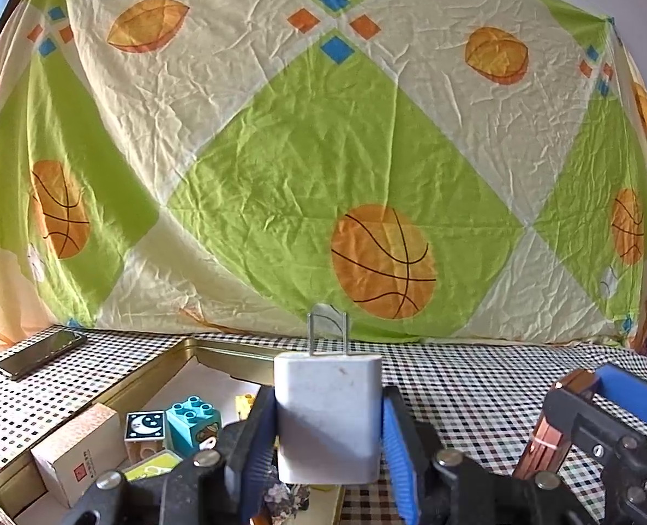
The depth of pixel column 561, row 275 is 47.7 centimeters.
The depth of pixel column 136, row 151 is 41.1 centimeters.
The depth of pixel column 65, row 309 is 42.8 centimeters.
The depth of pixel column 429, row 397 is 34.4 centimeters.
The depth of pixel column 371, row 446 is 10.1 centimeters.
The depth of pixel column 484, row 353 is 47.4 centimeters.
